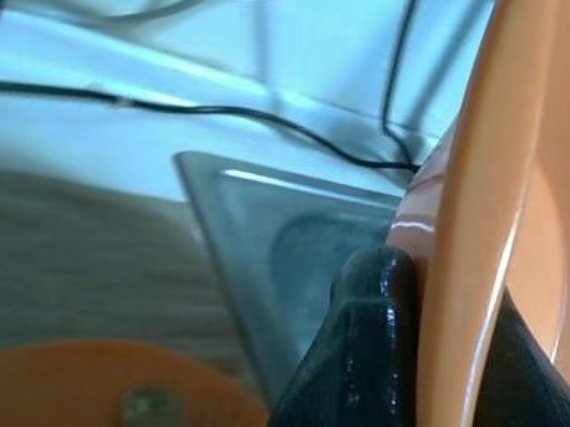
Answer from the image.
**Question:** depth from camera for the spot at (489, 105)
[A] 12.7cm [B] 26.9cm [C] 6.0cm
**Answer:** C

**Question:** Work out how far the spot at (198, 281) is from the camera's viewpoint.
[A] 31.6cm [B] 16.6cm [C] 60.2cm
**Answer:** A

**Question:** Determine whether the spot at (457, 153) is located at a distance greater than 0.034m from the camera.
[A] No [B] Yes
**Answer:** B

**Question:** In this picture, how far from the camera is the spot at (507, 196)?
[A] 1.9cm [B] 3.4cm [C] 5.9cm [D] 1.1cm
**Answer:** C

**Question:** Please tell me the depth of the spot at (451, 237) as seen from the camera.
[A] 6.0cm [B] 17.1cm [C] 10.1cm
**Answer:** A

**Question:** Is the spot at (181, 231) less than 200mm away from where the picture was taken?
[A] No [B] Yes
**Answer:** A

